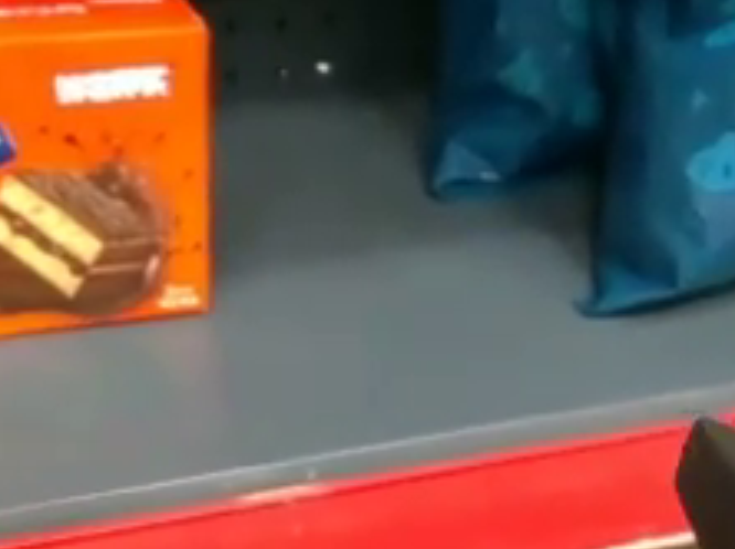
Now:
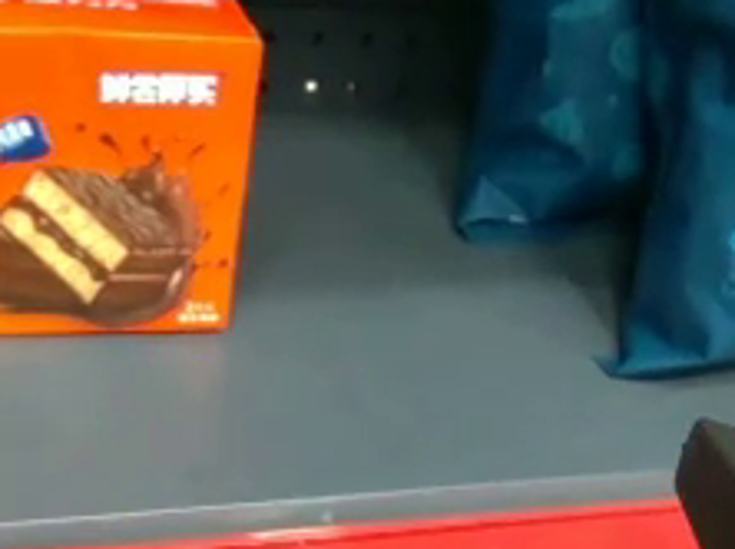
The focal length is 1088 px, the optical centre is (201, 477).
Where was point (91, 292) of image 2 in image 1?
[72, 287]
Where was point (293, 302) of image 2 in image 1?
[277, 277]
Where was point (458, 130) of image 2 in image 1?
[425, 96]
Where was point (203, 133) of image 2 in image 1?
[161, 123]
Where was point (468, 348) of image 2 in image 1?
[445, 304]
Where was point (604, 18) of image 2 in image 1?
out of view
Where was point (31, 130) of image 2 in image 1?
out of view
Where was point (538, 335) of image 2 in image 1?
[513, 285]
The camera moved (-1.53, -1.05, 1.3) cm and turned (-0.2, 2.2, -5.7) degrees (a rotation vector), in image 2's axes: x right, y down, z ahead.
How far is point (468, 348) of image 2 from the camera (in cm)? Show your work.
Same point in image 1: (445, 304)
Lens distortion: small
Without the rotation = (445, 304) rotated by (0.2, -2.2, 5.7) degrees = (418, 324)
Parallax in x = 418 - 468 = -50 px
Pixels from centre = 418 - 201 = 217 px
Depth = (focal length * move right - pixels from centre * move ahead) / parallax = (1088 * (-1.53) - 217 * 1.3) / (-50) = (-1664.64 - 282.1) / (-50) = -1946.74 / (-50) = 38.9 cm
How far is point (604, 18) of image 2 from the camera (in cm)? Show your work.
Same point in image 1: out of view, so can't triangulate
Estimated depth ~ 42.4 cm
